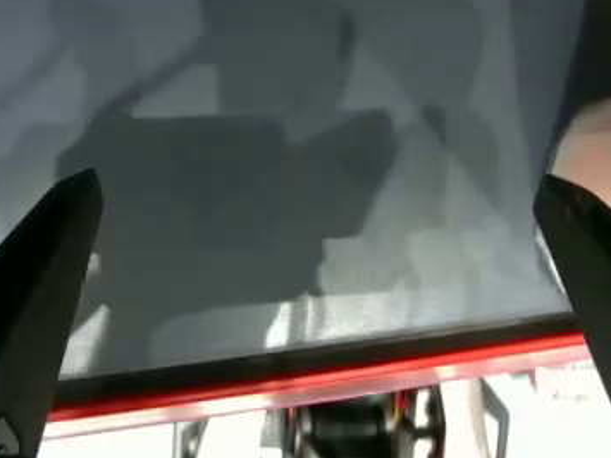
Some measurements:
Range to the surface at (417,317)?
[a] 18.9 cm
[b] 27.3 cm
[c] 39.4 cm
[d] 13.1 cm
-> a
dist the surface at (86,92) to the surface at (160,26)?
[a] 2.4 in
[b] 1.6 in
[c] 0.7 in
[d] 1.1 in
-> d
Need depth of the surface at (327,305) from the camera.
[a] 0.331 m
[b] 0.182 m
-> b
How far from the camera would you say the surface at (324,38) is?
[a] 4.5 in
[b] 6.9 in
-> b
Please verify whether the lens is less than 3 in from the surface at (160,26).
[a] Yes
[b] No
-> b
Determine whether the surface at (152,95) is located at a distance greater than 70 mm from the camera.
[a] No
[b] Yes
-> b
